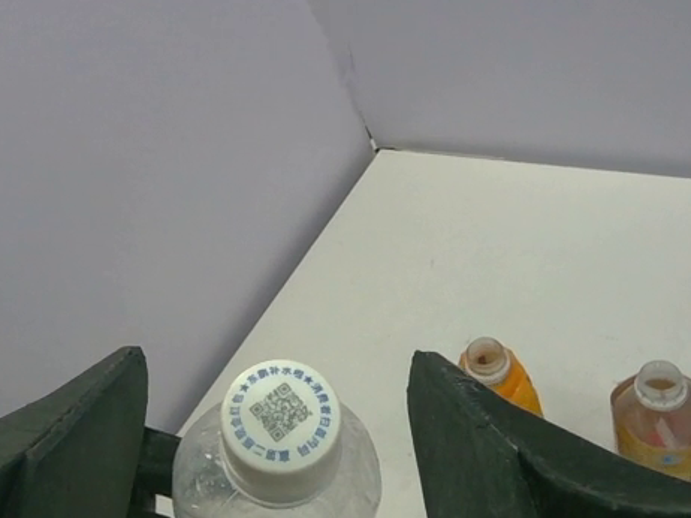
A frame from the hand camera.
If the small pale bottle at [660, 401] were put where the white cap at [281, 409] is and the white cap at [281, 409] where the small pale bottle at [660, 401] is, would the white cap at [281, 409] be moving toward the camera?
no
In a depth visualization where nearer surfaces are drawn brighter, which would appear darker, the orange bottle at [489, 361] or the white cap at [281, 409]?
the orange bottle
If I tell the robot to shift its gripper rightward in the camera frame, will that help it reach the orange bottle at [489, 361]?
yes
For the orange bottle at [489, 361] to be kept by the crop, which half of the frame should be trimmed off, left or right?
left
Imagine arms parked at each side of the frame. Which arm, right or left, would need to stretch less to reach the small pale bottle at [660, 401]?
right
